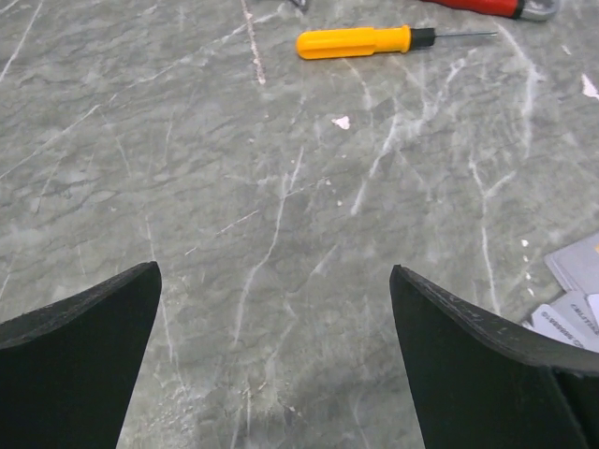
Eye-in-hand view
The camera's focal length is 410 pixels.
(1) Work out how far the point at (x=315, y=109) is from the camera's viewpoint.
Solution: The depth at the point at (x=315, y=109) is 282 millimetres.
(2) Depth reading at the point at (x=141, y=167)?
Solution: The distance from the camera to the point at (x=141, y=167) comes out to 264 millimetres.
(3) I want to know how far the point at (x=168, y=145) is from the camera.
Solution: The point at (x=168, y=145) lies at roughly 271 millimetres from the camera.
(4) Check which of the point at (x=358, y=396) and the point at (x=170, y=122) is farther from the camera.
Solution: As for the point at (x=358, y=396) and the point at (x=170, y=122), the farther away is the point at (x=170, y=122).
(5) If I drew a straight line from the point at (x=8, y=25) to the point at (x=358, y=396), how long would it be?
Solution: The 3D distance between the point at (x=8, y=25) and the point at (x=358, y=396) comes to 384 millimetres.
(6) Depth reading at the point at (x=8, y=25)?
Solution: From the viewpoint of this photo, the point at (x=8, y=25) is 321 millimetres away.
